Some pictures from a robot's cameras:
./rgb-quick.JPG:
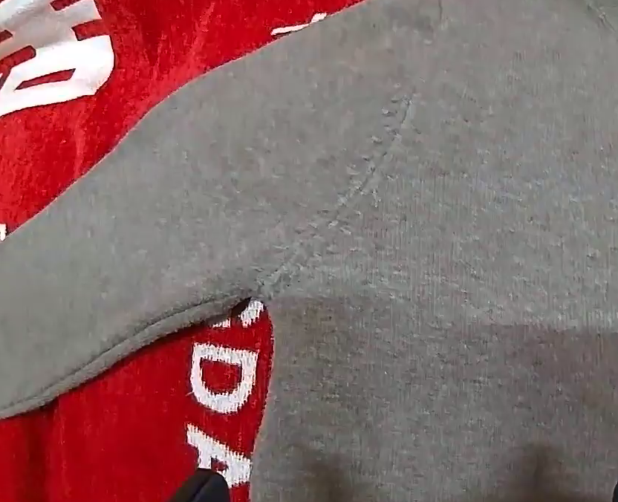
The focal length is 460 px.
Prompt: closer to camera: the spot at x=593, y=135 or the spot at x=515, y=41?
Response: The spot at x=593, y=135.

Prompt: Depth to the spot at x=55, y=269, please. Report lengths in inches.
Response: 9.0 in.

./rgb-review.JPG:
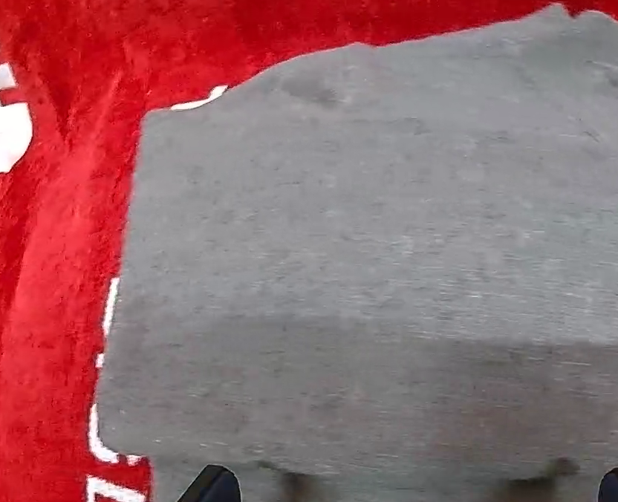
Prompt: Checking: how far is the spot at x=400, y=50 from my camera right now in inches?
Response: 8.2 in.

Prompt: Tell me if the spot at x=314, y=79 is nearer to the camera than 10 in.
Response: Yes.

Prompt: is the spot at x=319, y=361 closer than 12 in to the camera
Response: Yes.

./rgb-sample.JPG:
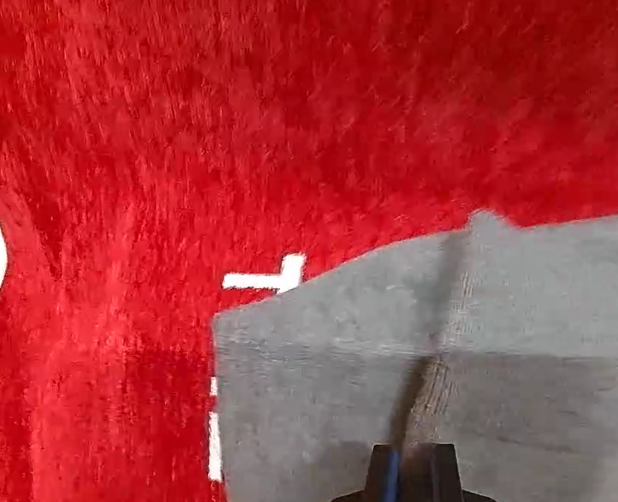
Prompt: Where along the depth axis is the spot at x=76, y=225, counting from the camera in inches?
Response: 8.4 in.

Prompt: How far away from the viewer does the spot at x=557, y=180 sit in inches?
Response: 6.5 in.

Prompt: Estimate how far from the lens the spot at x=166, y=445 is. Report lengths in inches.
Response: 5.9 in.

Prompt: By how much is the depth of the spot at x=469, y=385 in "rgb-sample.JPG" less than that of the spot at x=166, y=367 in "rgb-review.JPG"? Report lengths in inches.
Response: 1.0 in.

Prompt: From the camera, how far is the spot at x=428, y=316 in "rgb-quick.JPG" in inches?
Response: 6.1 in.

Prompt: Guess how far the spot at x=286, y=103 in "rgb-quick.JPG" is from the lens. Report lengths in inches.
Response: 8.0 in.

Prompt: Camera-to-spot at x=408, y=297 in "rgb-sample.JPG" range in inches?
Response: 5.8 in.

